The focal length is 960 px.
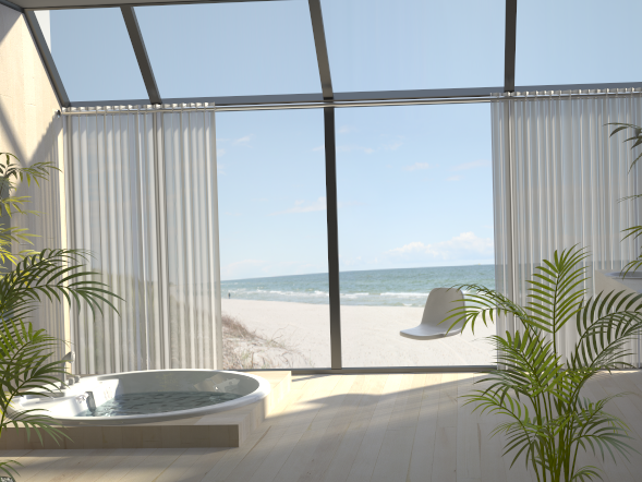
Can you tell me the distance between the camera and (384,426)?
565 cm

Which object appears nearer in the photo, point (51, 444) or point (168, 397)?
point (51, 444)

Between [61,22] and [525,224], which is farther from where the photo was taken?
[61,22]

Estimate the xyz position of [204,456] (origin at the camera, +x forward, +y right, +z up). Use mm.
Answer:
(5178, -610, -1135)

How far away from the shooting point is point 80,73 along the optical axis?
53.7 ft

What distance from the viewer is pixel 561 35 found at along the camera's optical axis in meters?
16.8

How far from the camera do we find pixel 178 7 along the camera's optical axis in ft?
55.9

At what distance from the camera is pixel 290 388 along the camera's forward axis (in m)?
6.91

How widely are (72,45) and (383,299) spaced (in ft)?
22.7

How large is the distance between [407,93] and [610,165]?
1622 mm

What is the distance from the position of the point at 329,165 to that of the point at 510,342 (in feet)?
13.6

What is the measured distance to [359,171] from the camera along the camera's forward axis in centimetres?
1760

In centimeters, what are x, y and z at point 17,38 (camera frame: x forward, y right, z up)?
(692, -211, 142)

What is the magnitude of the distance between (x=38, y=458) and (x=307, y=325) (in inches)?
491

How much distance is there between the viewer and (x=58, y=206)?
753 centimetres

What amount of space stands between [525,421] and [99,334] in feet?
15.6

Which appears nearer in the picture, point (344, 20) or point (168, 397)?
point (168, 397)

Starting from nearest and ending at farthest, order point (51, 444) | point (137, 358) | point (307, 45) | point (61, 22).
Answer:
1. point (51, 444)
2. point (137, 358)
3. point (61, 22)
4. point (307, 45)

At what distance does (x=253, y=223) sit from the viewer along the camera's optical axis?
689 inches

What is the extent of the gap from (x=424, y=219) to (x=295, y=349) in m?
3.33

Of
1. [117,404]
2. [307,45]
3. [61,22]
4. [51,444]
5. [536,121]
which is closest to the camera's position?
[51,444]

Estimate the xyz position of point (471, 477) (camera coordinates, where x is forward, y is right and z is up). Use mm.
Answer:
(4552, 714, -1119)

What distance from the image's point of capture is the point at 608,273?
21.2 ft
